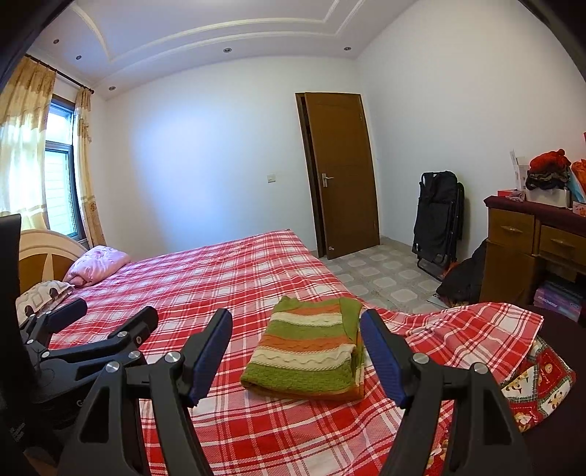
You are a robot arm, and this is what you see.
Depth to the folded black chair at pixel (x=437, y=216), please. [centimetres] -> Around 160.5 cm.
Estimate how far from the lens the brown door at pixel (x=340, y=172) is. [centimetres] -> Around 243.0 cm.
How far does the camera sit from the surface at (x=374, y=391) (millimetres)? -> Around 297 mm.
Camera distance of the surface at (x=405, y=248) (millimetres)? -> Around 2412 mm.
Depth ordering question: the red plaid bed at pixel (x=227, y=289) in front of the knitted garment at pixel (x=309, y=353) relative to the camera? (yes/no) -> No.
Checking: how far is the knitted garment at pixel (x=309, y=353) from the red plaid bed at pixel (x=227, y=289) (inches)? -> Around 17.7 in.
